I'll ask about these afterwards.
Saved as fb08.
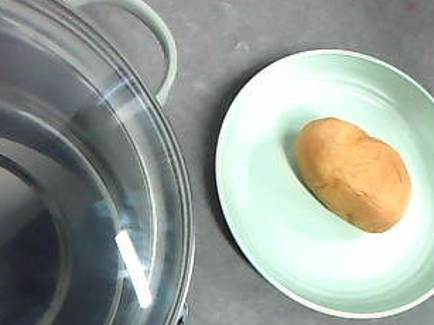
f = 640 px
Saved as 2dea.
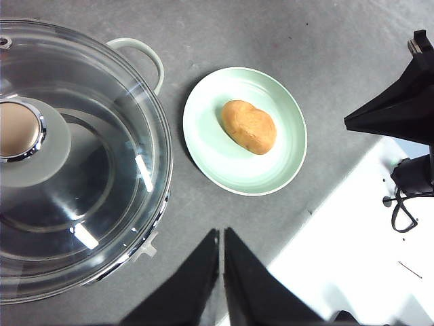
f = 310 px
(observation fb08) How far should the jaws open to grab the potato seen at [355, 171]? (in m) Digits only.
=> 0.061
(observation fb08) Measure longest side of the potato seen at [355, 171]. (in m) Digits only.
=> 0.095
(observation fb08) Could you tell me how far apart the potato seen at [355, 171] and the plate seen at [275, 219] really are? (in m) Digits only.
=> 0.069
